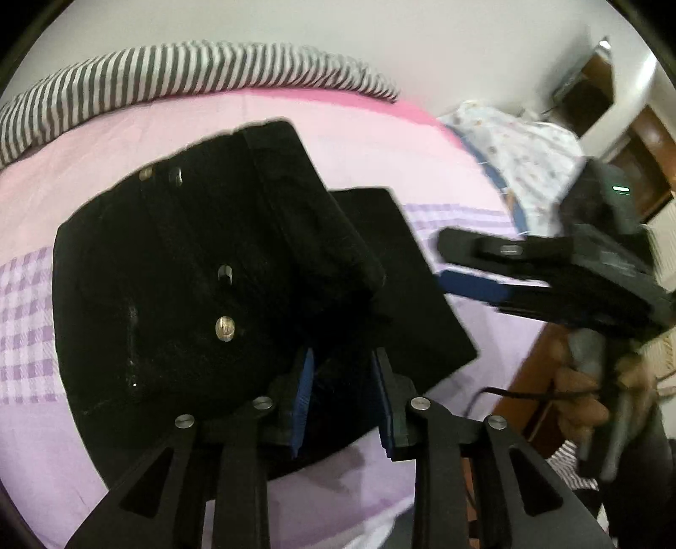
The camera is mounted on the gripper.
- Find the distance between the spot at pixel [421, 273] and the camera. [inches]
- 8.9in.
- What depth does the camera see the bed at [380, 139] at? [inches]
- 14.4in.
- depth from camera for the spot at pixel [453, 138]
[inches]
- 23.7in.
- As seen in the photo, which lies farther from the camera: the spot at pixel [461, 372] or the spot at pixel [435, 215]?
- The spot at pixel [435, 215].
- distance from the bed at [380, 139] to the spot at pixel [435, 215]? [inches]
- 6.1in.
